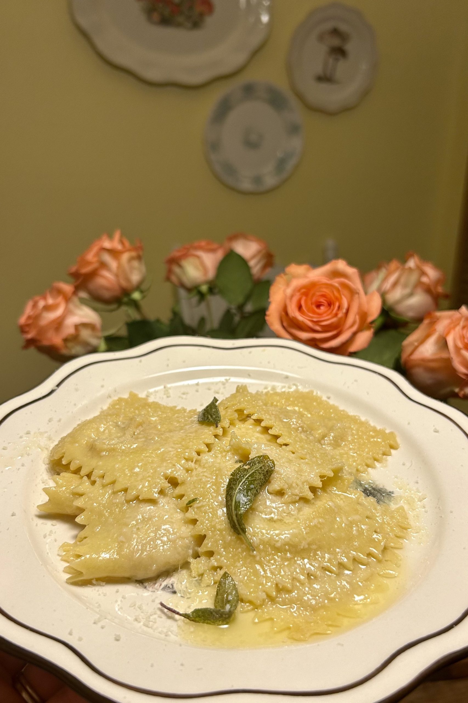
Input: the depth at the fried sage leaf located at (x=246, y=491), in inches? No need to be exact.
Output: around 15 inches
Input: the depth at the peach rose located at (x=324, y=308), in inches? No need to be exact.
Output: around 19 inches
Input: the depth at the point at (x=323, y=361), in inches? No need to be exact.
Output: around 20 inches
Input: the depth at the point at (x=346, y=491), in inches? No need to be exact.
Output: around 16 inches
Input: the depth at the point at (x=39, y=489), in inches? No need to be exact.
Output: around 16 inches
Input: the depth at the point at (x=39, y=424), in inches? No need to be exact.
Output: around 17 inches
